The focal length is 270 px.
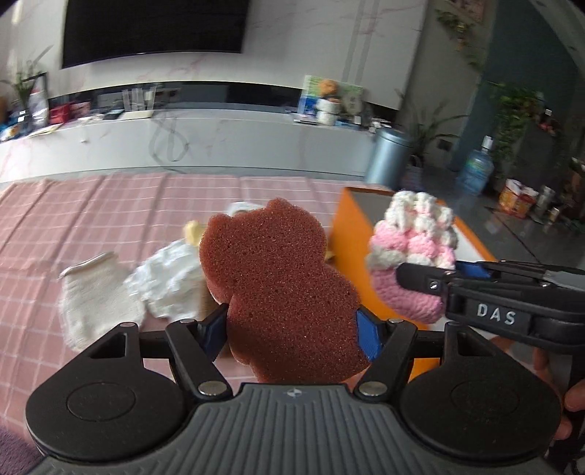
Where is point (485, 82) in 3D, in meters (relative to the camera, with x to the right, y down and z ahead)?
(1.670, -1.429, 1.619)

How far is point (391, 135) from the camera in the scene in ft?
4.689

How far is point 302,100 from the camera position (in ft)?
5.207

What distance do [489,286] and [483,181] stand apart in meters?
2.564

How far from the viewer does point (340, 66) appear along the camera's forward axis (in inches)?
57.98

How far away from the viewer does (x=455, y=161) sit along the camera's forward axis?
7.062 ft

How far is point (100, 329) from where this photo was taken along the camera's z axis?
10.21 inches

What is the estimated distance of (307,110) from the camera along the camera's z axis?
162.7 cm

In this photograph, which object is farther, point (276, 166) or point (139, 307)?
point (276, 166)

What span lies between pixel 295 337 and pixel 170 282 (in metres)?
0.241

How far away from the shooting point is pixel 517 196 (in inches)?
75.70

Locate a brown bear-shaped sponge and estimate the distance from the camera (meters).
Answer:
(277,288), 0.131 meters

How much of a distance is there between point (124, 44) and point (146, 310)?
159.5cm

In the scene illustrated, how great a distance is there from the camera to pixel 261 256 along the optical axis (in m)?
0.138

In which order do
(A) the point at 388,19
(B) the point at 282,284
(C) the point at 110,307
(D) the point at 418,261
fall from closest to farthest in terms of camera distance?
1. (B) the point at 282,284
2. (D) the point at 418,261
3. (C) the point at 110,307
4. (A) the point at 388,19

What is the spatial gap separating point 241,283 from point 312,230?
1.91 inches

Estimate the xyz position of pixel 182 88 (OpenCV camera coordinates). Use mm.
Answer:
(-683, -955, 1367)

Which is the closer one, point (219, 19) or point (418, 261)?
point (418, 261)
